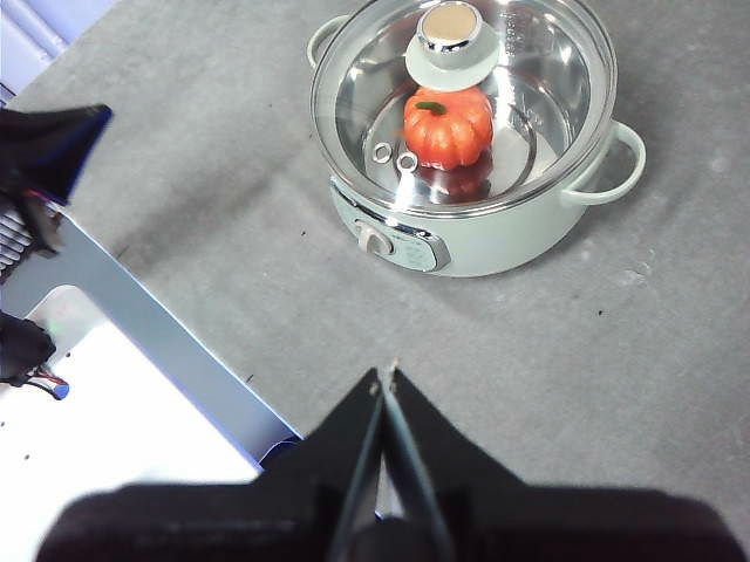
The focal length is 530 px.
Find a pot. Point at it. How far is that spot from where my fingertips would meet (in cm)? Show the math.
Where the fingertips would meet: pixel (383, 381), depth ≈ 13.4 cm
Pot: pixel (470, 223), depth ≈ 38.7 cm
Ahead = object depth − fingertip depth = 38.7 − 13.4 = 25.3 cm
Right of the fingertips ≈ 6.3 cm
Down from the fingertips ≈ -6.7 cm
Total distance = √(ahead² + right² + down²) = √(25.3² + 6.3² + (-6.7)²) = 26.9 cm
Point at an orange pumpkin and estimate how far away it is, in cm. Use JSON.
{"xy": [448, 127], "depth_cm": 44.5}
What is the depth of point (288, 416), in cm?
49.0
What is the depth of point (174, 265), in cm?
57.5
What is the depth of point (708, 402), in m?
0.427
